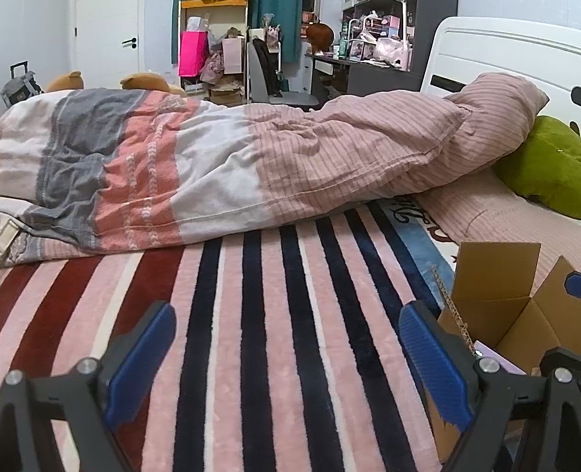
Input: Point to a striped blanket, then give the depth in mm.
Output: (270, 378), 317 millimeters
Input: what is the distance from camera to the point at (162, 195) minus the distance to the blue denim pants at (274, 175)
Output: This photo doesn't show any blue denim pants.
